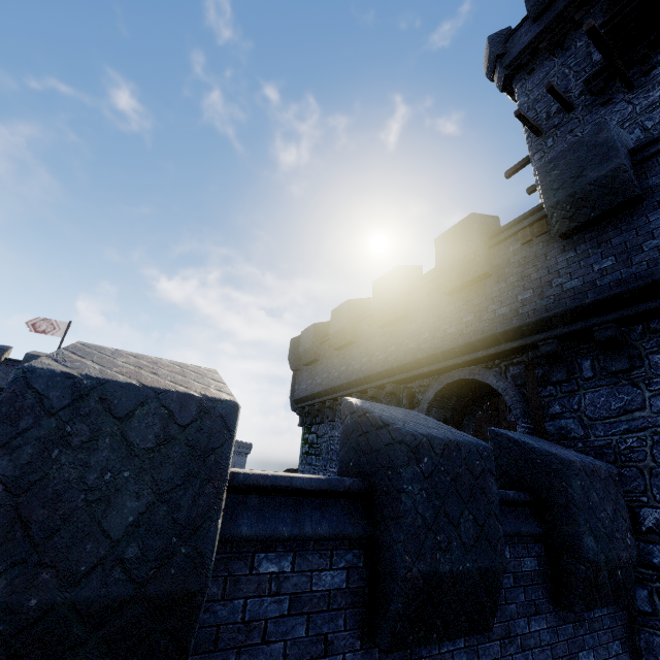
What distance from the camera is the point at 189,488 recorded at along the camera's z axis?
7.13ft

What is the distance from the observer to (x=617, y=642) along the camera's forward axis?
466 cm

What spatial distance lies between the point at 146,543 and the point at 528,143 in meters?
18.8

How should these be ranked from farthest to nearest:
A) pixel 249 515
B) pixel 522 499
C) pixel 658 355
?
pixel 658 355, pixel 522 499, pixel 249 515

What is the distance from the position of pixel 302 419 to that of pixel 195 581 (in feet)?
47.7

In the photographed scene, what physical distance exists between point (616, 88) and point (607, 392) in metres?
12.7

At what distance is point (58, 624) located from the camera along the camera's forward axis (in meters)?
1.73

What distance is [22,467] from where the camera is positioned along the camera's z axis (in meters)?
1.81

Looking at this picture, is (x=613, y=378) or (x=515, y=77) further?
(x=515, y=77)

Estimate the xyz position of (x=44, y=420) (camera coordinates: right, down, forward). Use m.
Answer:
(-1.66, 0.52, 1.92)

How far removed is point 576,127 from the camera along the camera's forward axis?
1286 cm

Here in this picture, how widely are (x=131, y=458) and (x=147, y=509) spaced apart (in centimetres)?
33

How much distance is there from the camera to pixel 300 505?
3.06m

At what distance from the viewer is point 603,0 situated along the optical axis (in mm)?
13250

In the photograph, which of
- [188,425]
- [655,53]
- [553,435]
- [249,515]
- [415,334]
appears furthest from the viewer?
[655,53]

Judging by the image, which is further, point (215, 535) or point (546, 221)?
point (546, 221)

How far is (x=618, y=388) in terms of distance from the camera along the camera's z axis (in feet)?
19.2

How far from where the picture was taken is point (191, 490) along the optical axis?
7.14 feet

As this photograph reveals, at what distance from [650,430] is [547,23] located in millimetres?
18739

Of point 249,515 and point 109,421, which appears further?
point 249,515

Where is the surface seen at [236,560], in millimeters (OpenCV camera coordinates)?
(-744, 1837, 2631)

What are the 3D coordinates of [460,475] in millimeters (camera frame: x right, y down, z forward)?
(1354, 1515, 3426)

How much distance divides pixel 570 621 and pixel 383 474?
3.65 meters
